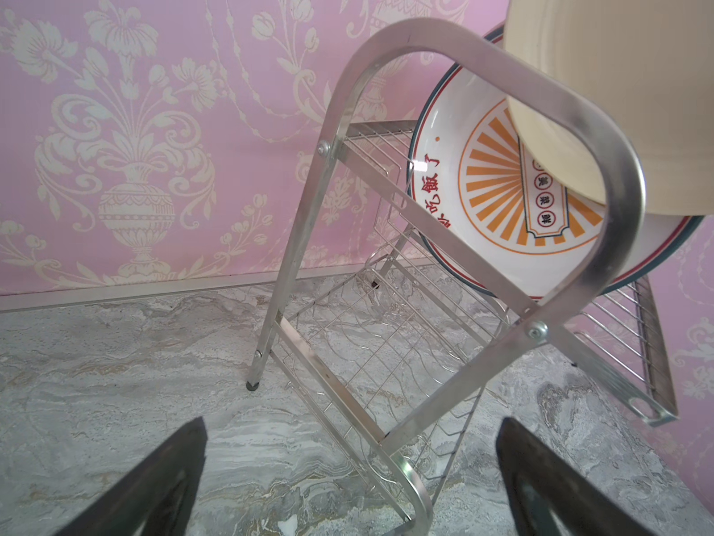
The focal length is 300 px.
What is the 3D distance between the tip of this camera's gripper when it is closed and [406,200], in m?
0.127

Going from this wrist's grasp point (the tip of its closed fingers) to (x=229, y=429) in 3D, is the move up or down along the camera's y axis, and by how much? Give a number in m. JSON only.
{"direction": "down", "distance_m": 0.133}

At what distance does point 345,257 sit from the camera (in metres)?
0.639

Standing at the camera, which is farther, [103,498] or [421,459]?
[421,459]

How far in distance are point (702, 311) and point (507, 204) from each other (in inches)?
26.53

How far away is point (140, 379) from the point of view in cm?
35.9

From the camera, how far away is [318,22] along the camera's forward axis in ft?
1.053

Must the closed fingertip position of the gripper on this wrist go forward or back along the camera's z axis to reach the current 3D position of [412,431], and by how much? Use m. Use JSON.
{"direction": "forward", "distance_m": 0.131}

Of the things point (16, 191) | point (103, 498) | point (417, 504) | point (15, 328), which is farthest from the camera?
point (15, 328)

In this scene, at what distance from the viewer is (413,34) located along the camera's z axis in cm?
13.4

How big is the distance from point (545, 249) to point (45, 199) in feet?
1.665

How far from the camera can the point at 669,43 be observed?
0.174m

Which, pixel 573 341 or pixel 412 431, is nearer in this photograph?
pixel 573 341

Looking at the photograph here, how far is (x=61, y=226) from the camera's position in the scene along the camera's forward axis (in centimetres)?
35.0

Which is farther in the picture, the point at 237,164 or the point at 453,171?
the point at 237,164

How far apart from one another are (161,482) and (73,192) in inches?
15.72

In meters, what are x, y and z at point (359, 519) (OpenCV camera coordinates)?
(0.003, 0.274, 0.355)

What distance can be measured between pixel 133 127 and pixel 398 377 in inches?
18.92

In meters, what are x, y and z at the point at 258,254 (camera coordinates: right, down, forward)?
(-0.174, -0.023, 0.524)

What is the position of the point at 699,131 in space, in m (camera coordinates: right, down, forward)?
(0.200, -0.075, 0.177)

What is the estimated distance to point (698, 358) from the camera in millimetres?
618

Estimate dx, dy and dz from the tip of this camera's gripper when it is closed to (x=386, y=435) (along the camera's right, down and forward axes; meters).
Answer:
(0.028, 0.086, 0.167)

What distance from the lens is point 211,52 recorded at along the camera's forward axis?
0.299 meters

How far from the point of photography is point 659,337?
20.0cm

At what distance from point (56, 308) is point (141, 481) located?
45.4 centimetres

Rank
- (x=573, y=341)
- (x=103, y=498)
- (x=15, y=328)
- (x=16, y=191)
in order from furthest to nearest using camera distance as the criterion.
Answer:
1. (x=15, y=328)
2. (x=16, y=191)
3. (x=573, y=341)
4. (x=103, y=498)

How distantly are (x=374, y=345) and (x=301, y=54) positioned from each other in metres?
0.415
